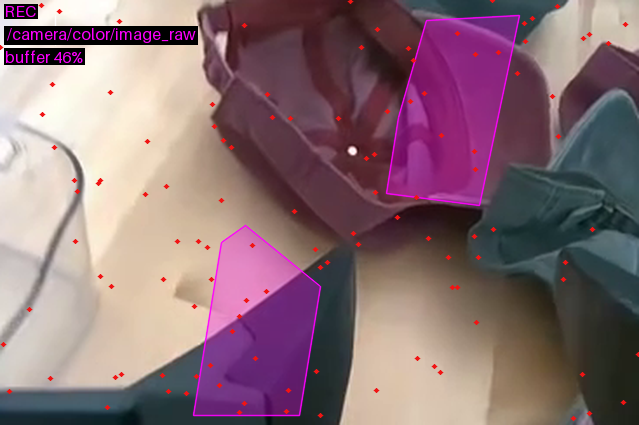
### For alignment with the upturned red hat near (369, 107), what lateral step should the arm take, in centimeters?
Best guess: 2.7 centimeters left.

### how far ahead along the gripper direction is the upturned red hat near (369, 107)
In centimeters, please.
Roughly 31.7 centimeters ahead of the tips.

